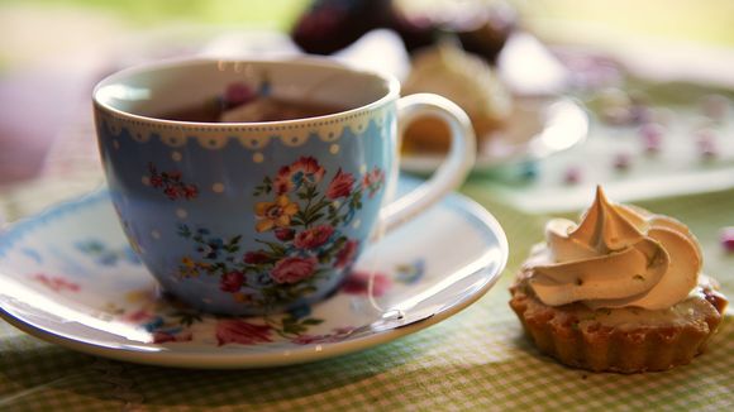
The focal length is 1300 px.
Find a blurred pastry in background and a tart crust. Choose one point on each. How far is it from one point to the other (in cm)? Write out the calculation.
Blurred pastry in background: at (457, 89), depth ≈ 59.2 cm
Tart crust: at (619, 330), depth ≈ 37.0 cm
Offset in the image plane ≈ 9.4 cm
Depth offset = 59.2 - 37.0 = 22.2 cm
Total distance = √(offset in the image plane² + depth offset²) = √(9.4² + 22.2²) = 24.1 cm
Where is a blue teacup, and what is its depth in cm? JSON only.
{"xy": [261, 176], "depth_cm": 37.0}
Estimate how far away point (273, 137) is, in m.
0.367
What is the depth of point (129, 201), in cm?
38.8
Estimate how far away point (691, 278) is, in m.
0.378
